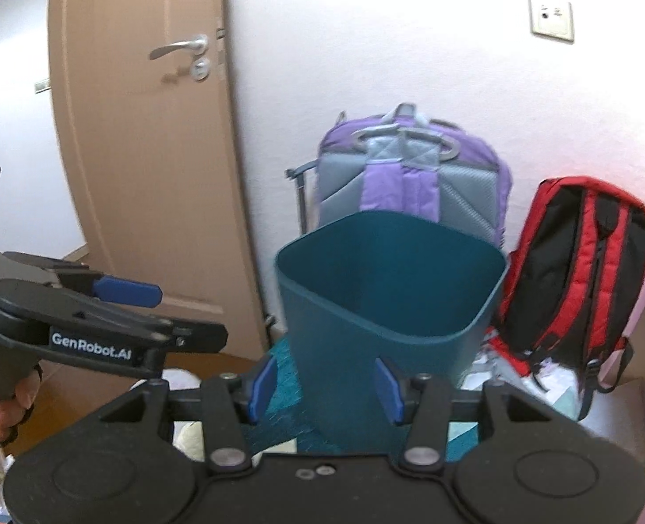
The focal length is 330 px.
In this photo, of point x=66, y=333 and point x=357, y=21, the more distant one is point x=357, y=21.
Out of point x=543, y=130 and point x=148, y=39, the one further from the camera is point x=148, y=39.
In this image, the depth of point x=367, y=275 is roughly 19.4in.
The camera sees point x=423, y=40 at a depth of 19.6in.
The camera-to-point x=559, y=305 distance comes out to 18.1in.
